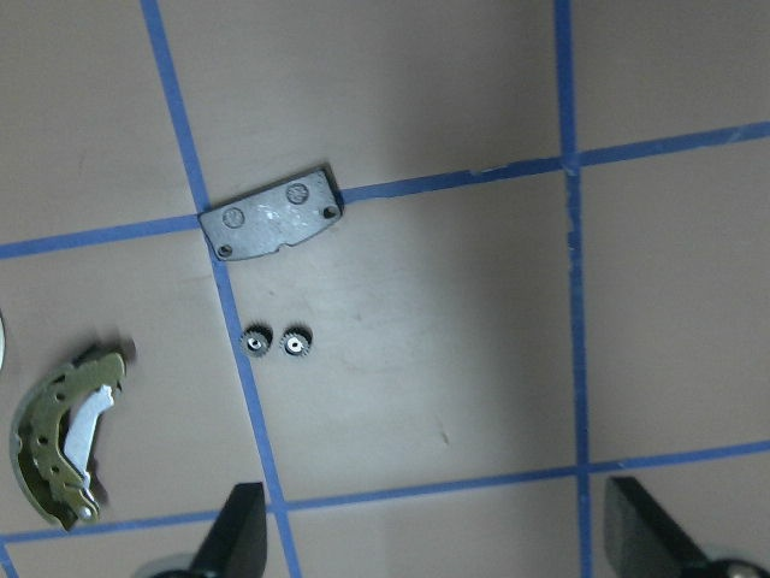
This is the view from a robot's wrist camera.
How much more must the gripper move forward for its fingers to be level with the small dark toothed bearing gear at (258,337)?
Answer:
22.9 centimetres
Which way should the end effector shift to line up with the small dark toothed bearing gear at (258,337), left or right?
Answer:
Left
